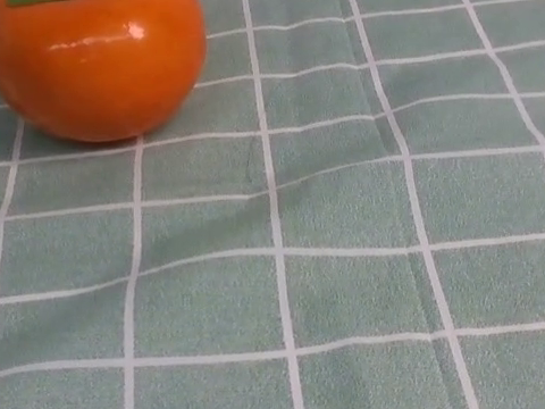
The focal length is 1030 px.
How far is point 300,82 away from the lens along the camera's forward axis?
0.424m

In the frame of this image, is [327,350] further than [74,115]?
No

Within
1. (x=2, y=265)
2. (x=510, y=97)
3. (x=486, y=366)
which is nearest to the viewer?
(x=486, y=366)

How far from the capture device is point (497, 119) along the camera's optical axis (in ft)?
1.266

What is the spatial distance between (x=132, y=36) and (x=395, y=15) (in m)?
0.140

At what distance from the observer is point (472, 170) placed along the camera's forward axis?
0.363m

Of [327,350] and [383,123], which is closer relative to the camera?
[327,350]

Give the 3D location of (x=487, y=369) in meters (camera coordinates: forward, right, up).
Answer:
(0.293, 0.061, -0.047)

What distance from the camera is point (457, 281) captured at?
1.058ft

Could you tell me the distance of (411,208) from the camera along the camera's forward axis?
350mm

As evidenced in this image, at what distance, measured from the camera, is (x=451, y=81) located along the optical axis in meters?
0.411

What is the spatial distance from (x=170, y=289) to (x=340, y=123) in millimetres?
109

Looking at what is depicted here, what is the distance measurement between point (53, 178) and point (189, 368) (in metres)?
0.119

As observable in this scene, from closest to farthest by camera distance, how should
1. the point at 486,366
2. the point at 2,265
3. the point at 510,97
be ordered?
the point at 486,366 < the point at 2,265 < the point at 510,97

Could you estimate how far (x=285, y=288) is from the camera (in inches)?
12.77

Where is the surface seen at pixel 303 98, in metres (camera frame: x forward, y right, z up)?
(0.415, 0.012, 0.042)

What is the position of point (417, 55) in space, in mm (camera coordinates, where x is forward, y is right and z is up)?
(432, 59, 61)

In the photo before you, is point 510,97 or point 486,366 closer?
point 486,366

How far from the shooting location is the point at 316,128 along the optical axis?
396 millimetres

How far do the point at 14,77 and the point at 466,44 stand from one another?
0.183 metres

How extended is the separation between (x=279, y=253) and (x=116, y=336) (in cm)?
6.1

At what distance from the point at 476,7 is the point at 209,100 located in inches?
4.97

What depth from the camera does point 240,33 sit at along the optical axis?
458mm
